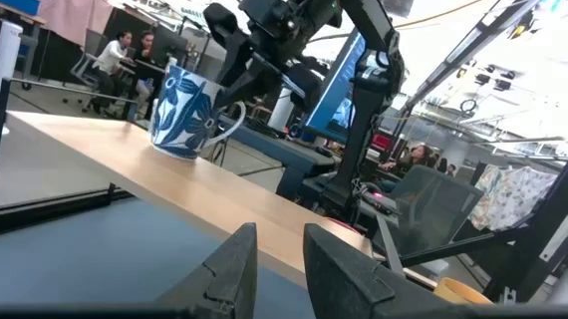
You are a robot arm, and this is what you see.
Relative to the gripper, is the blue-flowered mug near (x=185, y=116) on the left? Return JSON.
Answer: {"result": true}
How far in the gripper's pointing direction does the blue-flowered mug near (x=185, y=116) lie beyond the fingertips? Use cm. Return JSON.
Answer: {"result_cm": 32.7}
